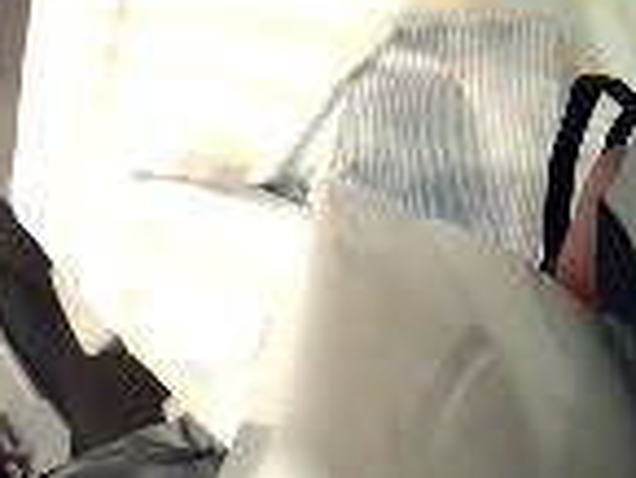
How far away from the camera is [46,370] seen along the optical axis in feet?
6.145

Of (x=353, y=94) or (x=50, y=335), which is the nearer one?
(x=353, y=94)

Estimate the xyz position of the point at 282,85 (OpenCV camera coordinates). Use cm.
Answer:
(-2.4, -14.0, 30.6)

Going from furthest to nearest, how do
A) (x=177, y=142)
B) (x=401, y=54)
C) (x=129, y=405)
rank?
(x=129, y=405) → (x=177, y=142) → (x=401, y=54)

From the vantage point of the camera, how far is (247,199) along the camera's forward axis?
27.0cm

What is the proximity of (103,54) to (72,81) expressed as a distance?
10.1cm

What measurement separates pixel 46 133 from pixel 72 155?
0.125 metres

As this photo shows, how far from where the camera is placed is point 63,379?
5.840 ft

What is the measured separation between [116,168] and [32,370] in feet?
9.101

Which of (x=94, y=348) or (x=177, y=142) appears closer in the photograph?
(x=177, y=142)

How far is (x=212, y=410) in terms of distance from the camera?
39.8cm

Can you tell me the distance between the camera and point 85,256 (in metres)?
0.476

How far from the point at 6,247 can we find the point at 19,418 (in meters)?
1.491

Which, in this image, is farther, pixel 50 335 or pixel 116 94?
pixel 50 335

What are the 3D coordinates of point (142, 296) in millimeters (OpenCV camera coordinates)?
(-232, 82, 422)

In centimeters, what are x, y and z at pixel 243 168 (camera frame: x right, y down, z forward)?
(-7.0, -7.0, 33.4)

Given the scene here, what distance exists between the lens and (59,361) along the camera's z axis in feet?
5.778

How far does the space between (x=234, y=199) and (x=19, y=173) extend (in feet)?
2.212

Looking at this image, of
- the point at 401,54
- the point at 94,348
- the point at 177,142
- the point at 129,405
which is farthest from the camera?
the point at 129,405

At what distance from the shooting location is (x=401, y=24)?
22.1 cm

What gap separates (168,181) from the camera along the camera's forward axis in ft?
0.925

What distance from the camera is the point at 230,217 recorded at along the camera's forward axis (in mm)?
269

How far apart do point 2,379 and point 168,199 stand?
10.470ft
